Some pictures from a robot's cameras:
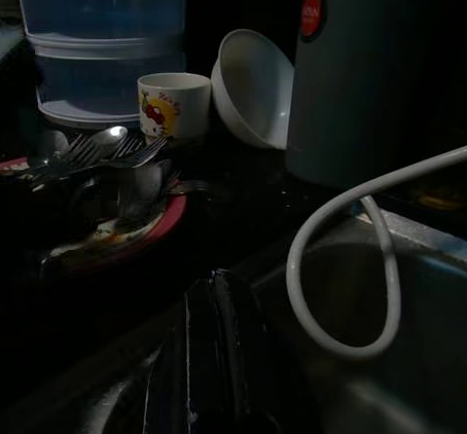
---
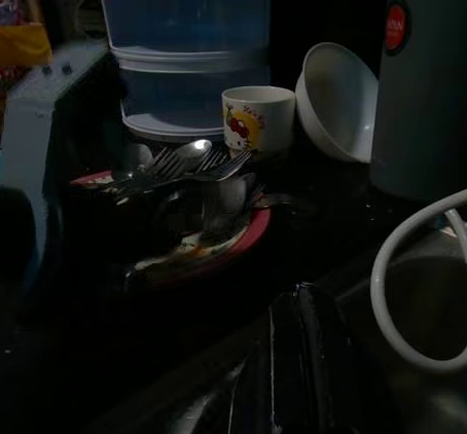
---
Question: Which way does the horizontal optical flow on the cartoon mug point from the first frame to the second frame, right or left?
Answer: right

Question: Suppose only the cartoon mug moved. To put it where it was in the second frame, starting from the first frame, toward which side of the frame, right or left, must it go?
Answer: right

